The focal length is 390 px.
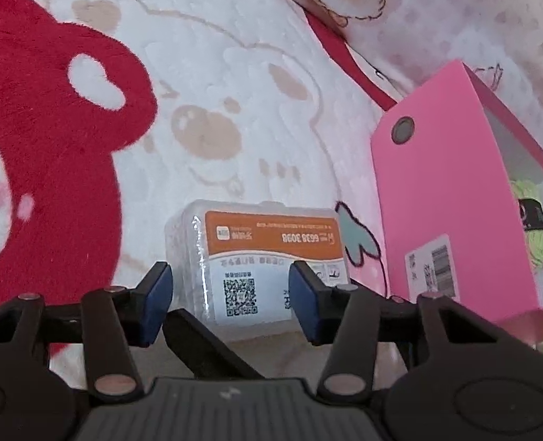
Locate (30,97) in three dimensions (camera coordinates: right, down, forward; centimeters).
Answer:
(-12.1, -6.1, 16.3)

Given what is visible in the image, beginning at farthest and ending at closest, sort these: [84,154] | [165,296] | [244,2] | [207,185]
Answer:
[244,2] > [207,185] > [84,154] > [165,296]

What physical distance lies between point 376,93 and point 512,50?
206 millimetres

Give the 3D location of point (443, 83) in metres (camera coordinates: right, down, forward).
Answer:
(0.140, -0.105, 0.279)

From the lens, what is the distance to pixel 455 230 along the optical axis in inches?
9.51

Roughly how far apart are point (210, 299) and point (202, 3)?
9.41 inches

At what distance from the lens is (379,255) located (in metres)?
0.28

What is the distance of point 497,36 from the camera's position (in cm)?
37.5

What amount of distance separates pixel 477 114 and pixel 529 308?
138mm

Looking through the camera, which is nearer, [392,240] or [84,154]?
[84,154]

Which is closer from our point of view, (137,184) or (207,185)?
(137,184)

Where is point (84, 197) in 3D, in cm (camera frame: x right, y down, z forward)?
(-8.7, -0.9, 16.8)

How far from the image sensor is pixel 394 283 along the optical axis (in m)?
0.28

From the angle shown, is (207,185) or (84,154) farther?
(207,185)

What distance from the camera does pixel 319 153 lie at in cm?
28.7

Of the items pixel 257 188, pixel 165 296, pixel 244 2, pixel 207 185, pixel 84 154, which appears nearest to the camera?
pixel 165 296

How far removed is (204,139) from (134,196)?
0.06m

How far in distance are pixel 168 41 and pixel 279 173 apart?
11.7 cm

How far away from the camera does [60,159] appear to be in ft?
0.55

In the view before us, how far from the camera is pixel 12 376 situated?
55mm

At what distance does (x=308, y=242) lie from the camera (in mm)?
170

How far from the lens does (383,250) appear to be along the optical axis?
11.48 inches

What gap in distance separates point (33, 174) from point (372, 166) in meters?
0.26
